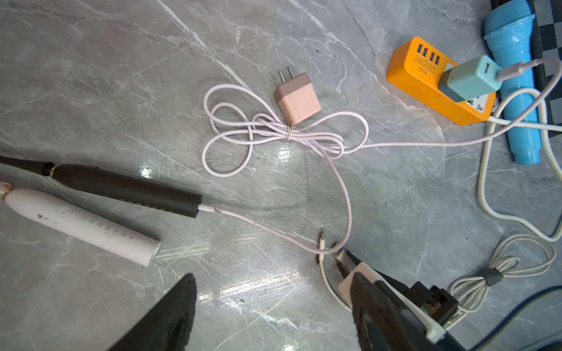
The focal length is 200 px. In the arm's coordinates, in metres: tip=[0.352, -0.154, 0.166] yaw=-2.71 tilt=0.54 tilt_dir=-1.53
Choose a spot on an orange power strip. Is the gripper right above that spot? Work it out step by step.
Orange power strip: pixel (418, 65)
Going straight down, the gripper lands at: (248, 223)
Gap right in the picture ≈ 0.220 m
Gap up in the picture ≈ 0.187 m
Picture right, in the arm's axes = (cos(yaw), sin(yaw)) = (cos(-2.71), sin(-2.71)) = (-0.908, -0.418)
Picture up, in the arm's axes = (-sin(yaw), cos(yaw)) = (0.418, -0.908)
Move = gap right · picture right + gap up · picture up = 0.220 · (-0.908, -0.418) + 0.187 · (0.418, -0.908) = (-0.122, -0.262) m
Goal = tip + move = (0.352, -0.154) + (-0.122, -0.262) = (0.230, -0.416) m
Distance to move = √((-0.122)² + (-0.262)²) = 0.289 m
Lined up (within 0.02 m)? 0.289 ≥ 0.02, so no
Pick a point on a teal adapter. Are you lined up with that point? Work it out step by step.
Teal adapter: pixel (469, 81)
Going straight down, the gripper lands at: (248, 223)
Gap right in the picture ≈ 0.256 m
Gap up in the picture ≈ 0.156 m
Picture right, in the arm's axes = (cos(yaw), sin(yaw)) = (cos(-2.71), sin(-2.71)) = (-0.908, -0.418)
Picture up, in the arm's axes = (-sin(yaw), cos(yaw)) = (0.418, -0.908)
Move = gap right · picture right + gap up · picture up = 0.256 · (-0.908, -0.418) + 0.156 · (0.418, -0.908) = (-0.167, -0.249) m
Goal = tip + move = (0.352, -0.154) + (-0.167, -0.249) = (0.185, -0.403) m
Distance to move = √((-0.167)² + (-0.249)²) = 0.300 m
Lined up (within 0.02 m)? 0.300 ≥ 0.02, so no
